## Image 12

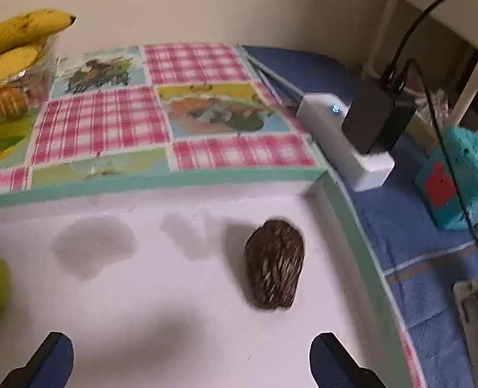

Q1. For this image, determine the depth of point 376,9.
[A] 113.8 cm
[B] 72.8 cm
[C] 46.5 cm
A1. [C]

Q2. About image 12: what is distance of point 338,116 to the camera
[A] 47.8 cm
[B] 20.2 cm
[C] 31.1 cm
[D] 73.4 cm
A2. [C]

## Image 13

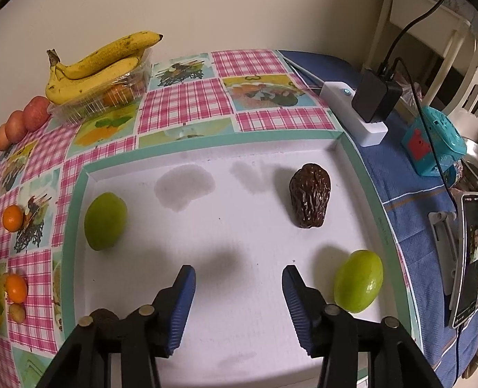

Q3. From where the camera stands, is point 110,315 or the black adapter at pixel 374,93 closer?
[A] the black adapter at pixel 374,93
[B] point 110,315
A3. [B]

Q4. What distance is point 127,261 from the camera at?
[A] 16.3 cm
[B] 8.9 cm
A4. [A]

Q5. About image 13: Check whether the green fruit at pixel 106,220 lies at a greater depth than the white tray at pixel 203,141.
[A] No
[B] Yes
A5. [A]

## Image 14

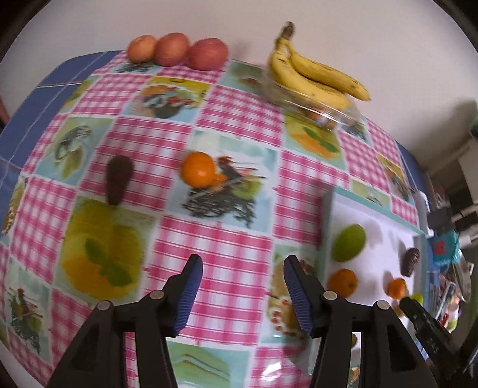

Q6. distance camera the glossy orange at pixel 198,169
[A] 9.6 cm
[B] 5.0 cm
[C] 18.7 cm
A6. [C]

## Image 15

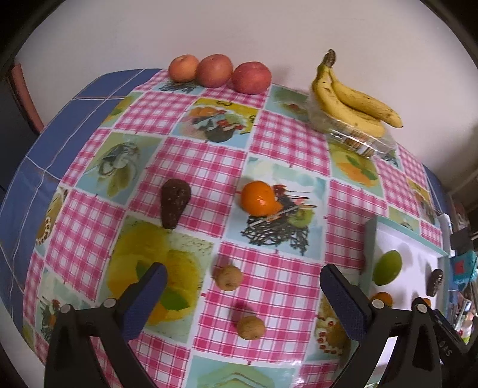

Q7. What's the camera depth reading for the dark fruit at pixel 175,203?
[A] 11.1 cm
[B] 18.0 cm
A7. [B]

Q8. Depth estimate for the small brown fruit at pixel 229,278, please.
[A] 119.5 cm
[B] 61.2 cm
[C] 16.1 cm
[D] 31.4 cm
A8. [C]

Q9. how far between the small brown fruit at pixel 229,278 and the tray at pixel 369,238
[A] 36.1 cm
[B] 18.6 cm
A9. [B]

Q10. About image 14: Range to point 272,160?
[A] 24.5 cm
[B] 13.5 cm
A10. [A]

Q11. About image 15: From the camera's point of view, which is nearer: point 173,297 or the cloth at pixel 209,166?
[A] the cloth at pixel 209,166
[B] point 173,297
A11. [B]

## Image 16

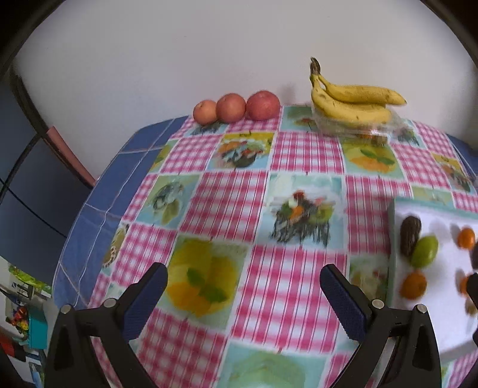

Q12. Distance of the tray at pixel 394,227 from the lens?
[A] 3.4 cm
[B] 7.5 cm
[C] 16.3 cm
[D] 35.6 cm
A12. [C]

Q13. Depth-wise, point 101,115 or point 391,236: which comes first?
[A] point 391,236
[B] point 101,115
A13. [A]

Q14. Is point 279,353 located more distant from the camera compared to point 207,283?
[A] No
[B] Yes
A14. [A]

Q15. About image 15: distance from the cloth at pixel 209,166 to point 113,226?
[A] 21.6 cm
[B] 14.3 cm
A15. [B]

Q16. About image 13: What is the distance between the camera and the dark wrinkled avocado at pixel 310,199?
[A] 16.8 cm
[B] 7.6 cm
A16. [A]

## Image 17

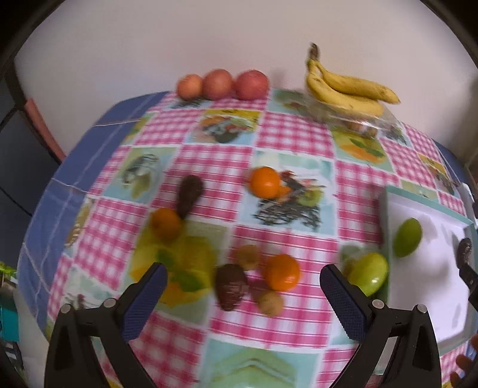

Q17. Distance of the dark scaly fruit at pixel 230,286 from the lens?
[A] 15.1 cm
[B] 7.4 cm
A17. [A]

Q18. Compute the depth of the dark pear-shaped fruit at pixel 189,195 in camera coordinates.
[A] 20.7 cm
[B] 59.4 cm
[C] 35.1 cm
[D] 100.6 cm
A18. [A]

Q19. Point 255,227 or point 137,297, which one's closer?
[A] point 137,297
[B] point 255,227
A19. [A]

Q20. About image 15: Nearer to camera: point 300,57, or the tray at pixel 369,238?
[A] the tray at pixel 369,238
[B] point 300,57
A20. [A]

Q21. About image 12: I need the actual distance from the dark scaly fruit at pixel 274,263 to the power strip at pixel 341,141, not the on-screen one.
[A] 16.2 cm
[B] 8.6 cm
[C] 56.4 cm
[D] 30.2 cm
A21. [A]

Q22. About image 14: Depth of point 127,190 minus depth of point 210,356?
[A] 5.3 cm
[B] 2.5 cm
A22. [A]

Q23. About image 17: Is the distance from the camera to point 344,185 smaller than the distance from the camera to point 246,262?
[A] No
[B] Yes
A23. [A]

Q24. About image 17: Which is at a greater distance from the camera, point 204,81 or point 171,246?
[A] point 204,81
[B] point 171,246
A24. [A]

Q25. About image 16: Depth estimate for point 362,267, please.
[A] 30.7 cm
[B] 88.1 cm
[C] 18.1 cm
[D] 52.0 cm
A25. [C]

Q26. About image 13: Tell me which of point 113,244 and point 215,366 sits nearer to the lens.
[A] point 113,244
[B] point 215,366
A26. [B]

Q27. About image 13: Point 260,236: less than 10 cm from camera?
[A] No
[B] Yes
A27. [A]

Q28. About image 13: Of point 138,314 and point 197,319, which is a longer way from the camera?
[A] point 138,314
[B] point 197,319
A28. [B]

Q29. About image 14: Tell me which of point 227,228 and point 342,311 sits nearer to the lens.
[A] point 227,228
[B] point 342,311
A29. [B]

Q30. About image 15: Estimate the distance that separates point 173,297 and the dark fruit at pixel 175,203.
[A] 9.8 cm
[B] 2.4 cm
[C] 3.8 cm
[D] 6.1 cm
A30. [A]

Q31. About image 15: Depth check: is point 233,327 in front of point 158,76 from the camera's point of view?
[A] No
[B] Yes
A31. [B]

